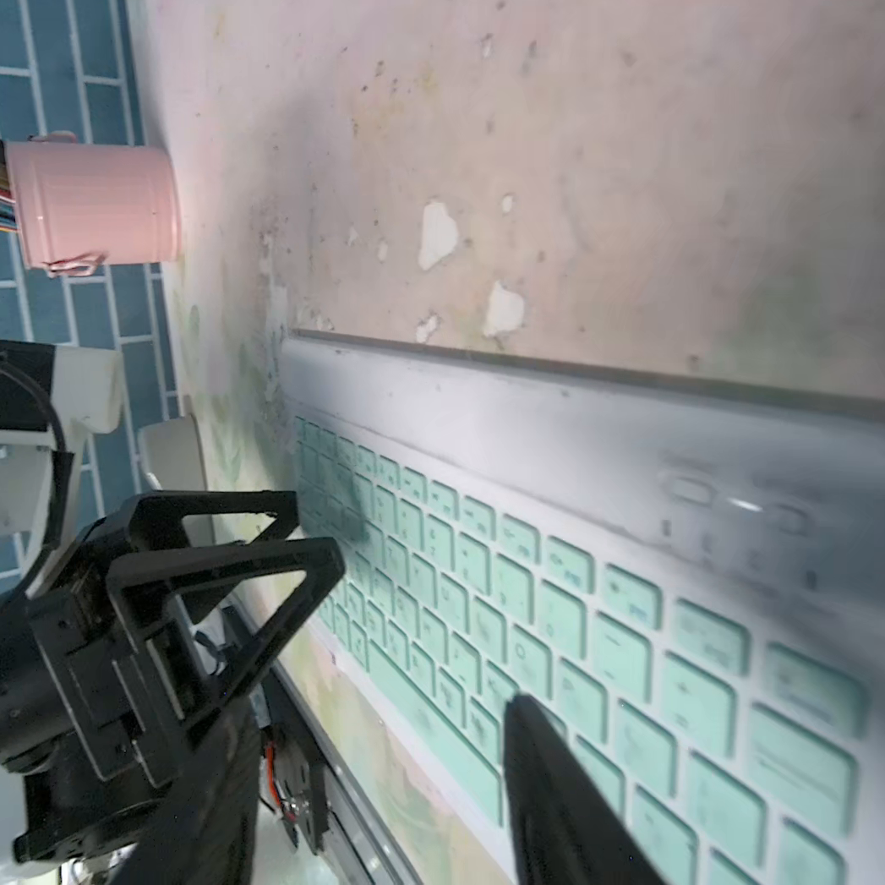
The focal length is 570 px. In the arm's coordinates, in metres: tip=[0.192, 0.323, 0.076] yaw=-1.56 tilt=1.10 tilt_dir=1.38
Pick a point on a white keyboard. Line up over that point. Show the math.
White keyboard: at (678, 562)
Where the gripper would land: (638, 607)
Offset right in the picture ≈ 0.007 m
Offset up in the picture ≈ 0.014 m
Picture right, in the arm's axes = (cos(yaw), sin(yaw)) = (cos(-1.56), sin(-1.56)) = (0.011, -1.000)
Picture up, in the arm's axes = (-sin(yaw), cos(yaw)) = (1.000, 0.011)
Move = offset right × picture right + offset up × picture up = 0.007 × (0.011, -1.000) + 0.014 × (1.000, 0.011) = (0.014, -0.007) m
Goal = tip + move = (0.192, 0.323) + (0.014, -0.007) = (0.206, 0.316) m
Length of the move = √(0.014² + (-0.007)²) = 0.016 m
Already lined up (within 0.02 m)? 0.016 < 0.02, so yes
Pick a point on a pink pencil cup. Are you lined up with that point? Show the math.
Pink pencil cup: at (98, 206)
Where the gripper would land: (638, 607)
Offset right in the picture ≈ -0.428 m
Offset up in the picture ≈ 0.084 m
Picture right, in the arm's axes = (cos(yaw), sin(yaw)) = (cos(-1.56), sin(-1.56)) = (0.011, -1.000)
Picture up, in the arm's axes = (-sin(yaw), cos(yaw)) = (1.000, 0.011)
Move = offset right × picture right + offset up × picture up = -0.428 × (0.011, -1.000) + 0.084 × (1.000, 0.011) = (0.079, 0.429) m
Goal = tip + move = (0.192, 0.323) + (0.079, 0.429) = (0.271, 0.752) m
Length of the move = √(0.079² + 0.429²) = 0.436 m
Lined up (within 0.02 m)? 0.436 ≥ 0.02, so no
